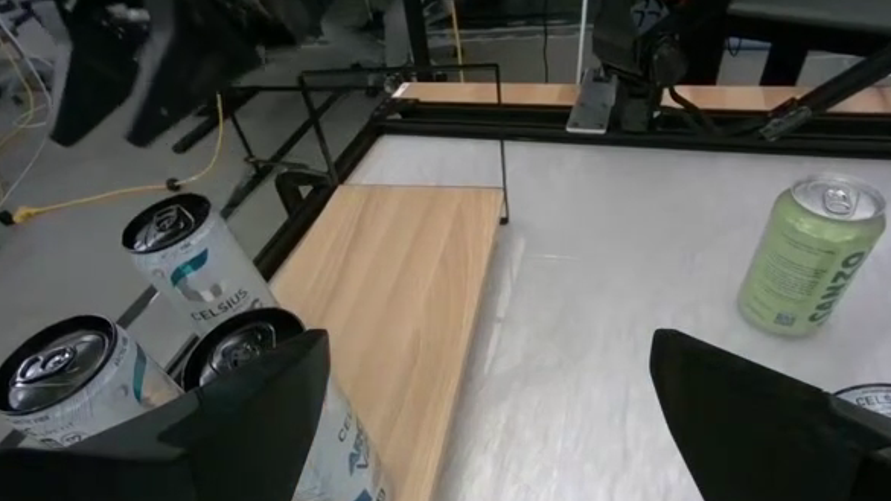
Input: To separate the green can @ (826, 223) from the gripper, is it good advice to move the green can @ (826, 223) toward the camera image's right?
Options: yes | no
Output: yes
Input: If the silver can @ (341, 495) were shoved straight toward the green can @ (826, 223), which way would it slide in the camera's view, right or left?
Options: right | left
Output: right
